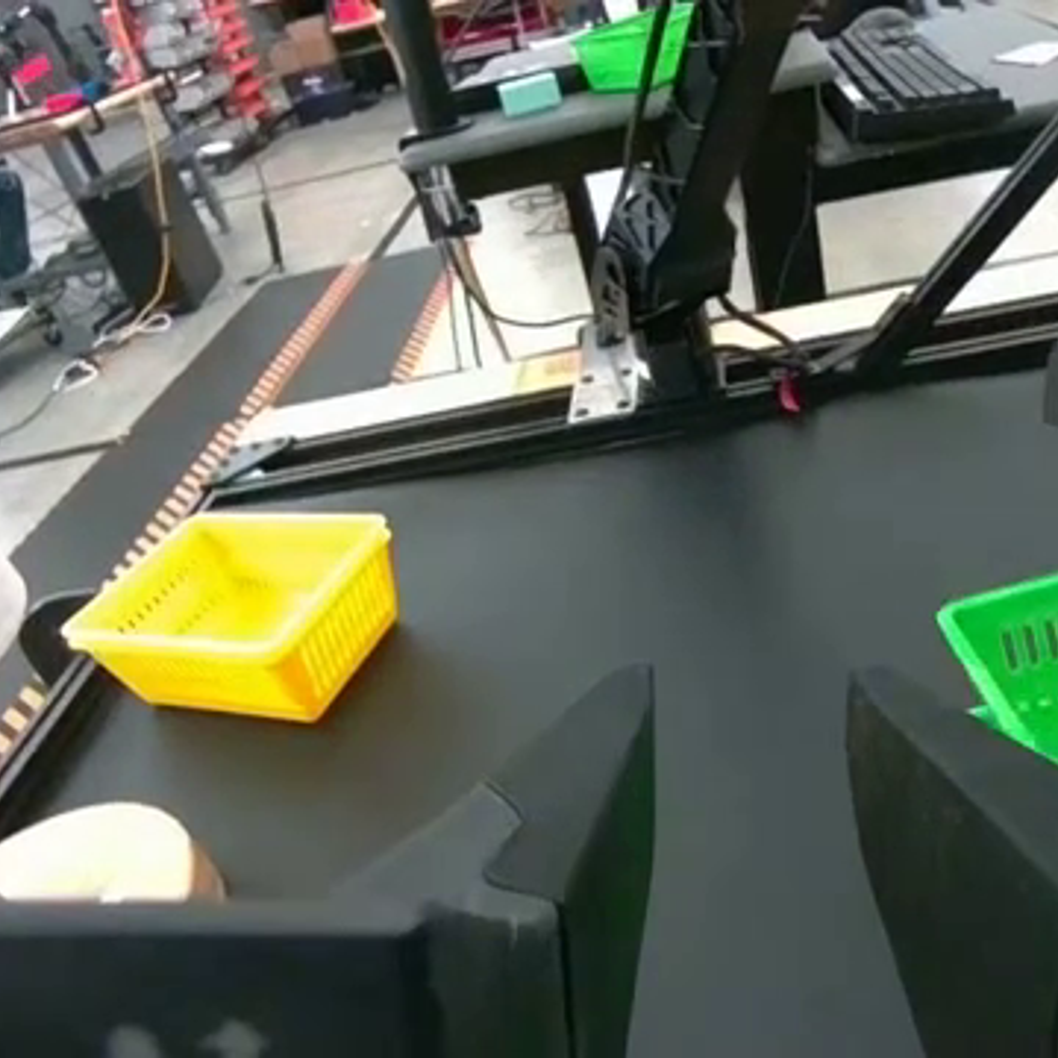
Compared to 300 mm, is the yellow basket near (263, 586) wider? no
